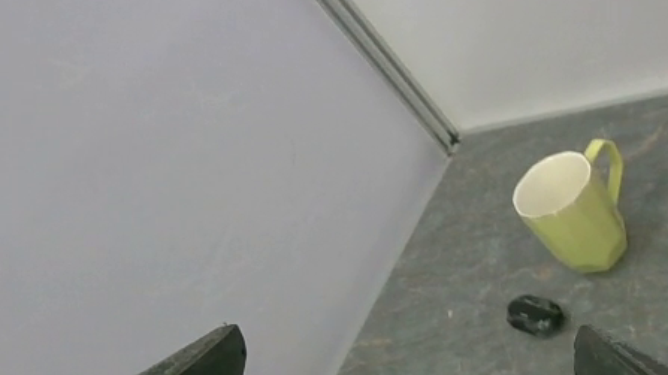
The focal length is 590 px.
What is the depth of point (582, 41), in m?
0.739
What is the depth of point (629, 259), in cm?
59.3
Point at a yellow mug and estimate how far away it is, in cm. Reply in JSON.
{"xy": [562, 199], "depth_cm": 56.0}
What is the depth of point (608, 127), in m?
0.738
